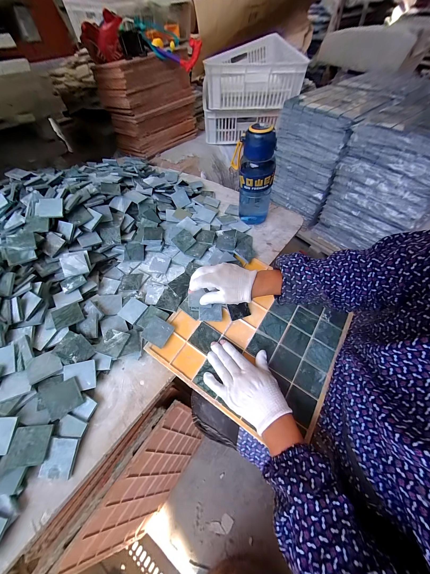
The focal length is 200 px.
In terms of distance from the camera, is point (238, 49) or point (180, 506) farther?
point (238, 49)

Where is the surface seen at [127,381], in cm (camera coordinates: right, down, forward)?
(-16.5, 17.7, 36.9)

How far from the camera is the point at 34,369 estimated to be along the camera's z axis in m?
0.342

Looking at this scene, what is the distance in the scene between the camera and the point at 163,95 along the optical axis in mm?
962

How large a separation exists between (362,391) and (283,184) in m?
1.111

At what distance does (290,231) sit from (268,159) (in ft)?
0.650

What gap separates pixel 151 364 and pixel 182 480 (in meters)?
0.550

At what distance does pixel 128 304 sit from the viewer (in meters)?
0.434

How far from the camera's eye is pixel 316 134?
0.838m

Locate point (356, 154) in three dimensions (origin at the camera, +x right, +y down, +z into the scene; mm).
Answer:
(528, -494, 736)

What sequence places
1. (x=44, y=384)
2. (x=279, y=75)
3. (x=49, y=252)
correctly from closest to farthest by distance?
1. (x=44, y=384)
2. (x=49, y=252)
3. (x=279, y=75)

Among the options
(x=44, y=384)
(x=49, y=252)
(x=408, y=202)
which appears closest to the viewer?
(x=44, y=384)

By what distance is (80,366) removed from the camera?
35.5cm

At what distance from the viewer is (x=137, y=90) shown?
32.97 inches

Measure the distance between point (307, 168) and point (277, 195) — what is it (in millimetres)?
257

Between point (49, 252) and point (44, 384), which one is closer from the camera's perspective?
point (44, 384)

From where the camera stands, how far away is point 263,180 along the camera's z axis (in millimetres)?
482

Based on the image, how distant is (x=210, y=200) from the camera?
65.6 cm

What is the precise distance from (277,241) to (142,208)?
400 millimetres

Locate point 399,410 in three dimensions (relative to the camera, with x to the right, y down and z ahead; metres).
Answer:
(0.206, 0.138, 0.221)

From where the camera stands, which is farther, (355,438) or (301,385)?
(301,385)

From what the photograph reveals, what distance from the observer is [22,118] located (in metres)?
0.660

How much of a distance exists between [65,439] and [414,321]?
53.1 centimetres
